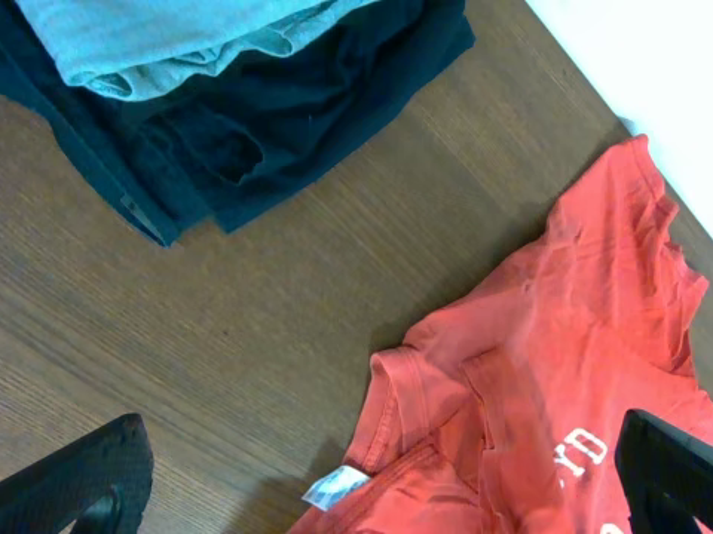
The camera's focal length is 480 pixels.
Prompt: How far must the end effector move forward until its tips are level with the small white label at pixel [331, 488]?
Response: 14.9cm

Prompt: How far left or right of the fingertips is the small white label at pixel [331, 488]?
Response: Left by 3.6cm

